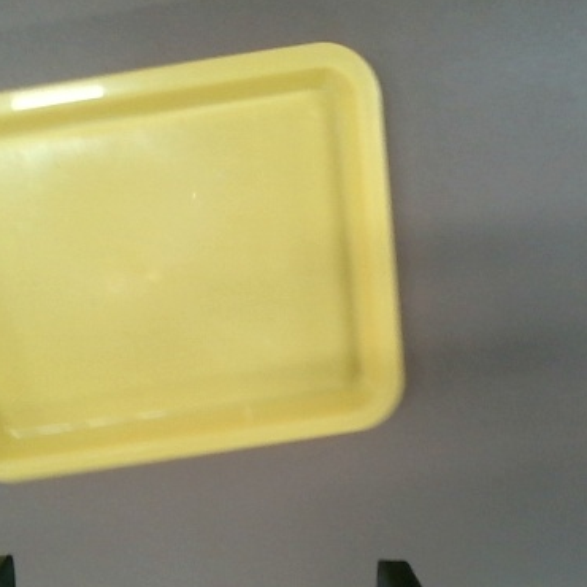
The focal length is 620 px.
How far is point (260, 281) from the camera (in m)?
0.45
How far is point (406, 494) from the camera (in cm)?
49.9
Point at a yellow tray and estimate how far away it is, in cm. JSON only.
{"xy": [145, 257], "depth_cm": 44.1}
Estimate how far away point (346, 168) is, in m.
0.42
